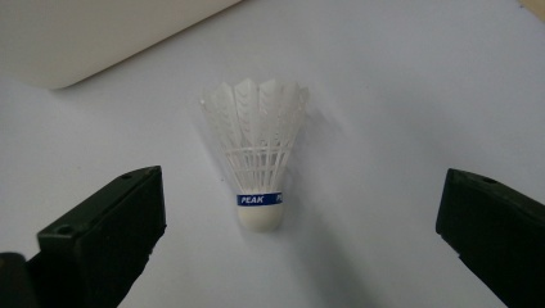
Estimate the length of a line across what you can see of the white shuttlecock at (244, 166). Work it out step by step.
Physical span ≈ 7.3 cm
Edge pixels: (237, 216), (256, 84)
Span in the image = √((256 - 237)² + (216 - 84)²) = 133 px
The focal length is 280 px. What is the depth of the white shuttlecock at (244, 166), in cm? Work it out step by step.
Distance = focal length × physical span / span in the image = 280 × 7.3 / 133 = 15.4 cm
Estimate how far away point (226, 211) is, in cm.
17.5
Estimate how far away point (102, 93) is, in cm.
21.5
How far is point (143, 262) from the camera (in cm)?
7.8
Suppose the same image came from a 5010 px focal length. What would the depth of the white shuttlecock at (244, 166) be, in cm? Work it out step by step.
Distance = focal length × physical span / span in the image = 5010 × 7.3 / 133 = 275.0 cm
